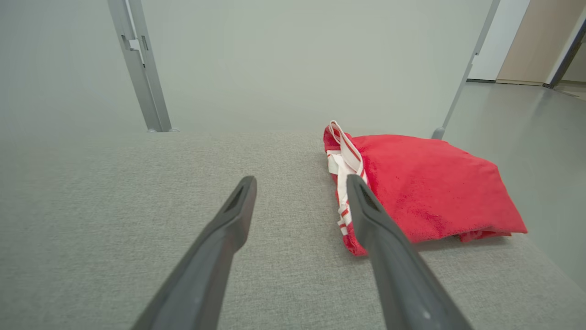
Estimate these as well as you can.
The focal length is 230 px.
If you stretched a string from the garment at (x=425, y=183) straight to the surface at (x=176, y=13), how long would it be in cm? Return JSON.
Answer: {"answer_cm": 67}
I want to know how far the surface at (x=464, y=103) is from the surface at (x=468, y=124). (Unit: cm) Return JSON.
Answer: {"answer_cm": 57}
Does the garment at (x=425, y=183) sit beyond the 40 cm mark from the camera? Return JSON.
Answer: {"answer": false}
From where the camera is, is the surface at (x=451, y=226) the more distant one compared to the surface at (x=176, y=13)? Return JSON.
Answer: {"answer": false}
Work out how much farther the surface at (x=468, y=124) lies from the camera than the surface at (x=446, y=170) does. (Unit: cm) Return JSON.
Answer: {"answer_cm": 180}
